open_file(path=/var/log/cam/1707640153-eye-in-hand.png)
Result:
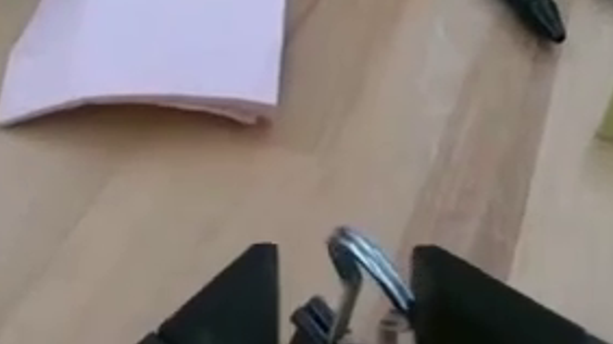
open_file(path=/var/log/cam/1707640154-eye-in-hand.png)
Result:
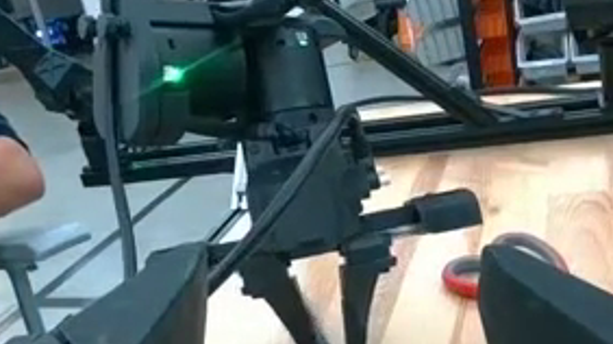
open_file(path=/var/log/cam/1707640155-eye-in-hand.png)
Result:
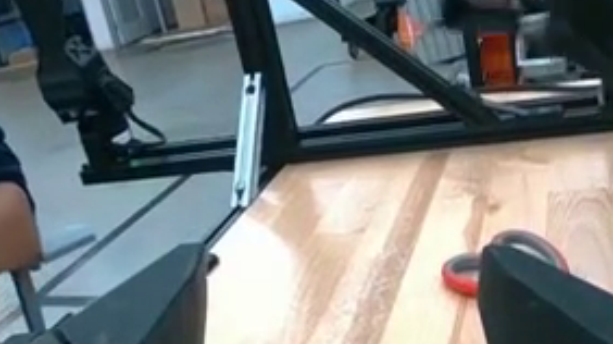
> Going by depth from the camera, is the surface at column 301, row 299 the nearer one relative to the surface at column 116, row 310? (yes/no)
No
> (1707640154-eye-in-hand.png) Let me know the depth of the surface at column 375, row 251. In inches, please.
14.9 inches
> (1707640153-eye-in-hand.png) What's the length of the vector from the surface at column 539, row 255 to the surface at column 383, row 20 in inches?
3.3 inches
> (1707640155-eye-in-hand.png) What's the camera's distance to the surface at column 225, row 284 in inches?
21.4 inches
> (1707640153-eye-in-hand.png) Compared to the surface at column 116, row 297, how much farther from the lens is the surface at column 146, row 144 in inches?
1.1 inches
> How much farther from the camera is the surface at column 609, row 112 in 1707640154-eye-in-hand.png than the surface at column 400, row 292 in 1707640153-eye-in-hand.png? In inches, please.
21.9 inches
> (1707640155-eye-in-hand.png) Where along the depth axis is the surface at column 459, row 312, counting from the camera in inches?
17.3 inches
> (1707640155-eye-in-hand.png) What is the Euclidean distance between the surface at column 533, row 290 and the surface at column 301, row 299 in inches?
16.5 inches
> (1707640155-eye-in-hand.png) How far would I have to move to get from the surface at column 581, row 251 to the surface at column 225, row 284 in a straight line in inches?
10.2 inches
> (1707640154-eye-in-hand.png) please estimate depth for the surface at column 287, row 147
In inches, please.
14.4 inches
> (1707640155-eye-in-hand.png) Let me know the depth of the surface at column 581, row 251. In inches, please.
18.7 inches
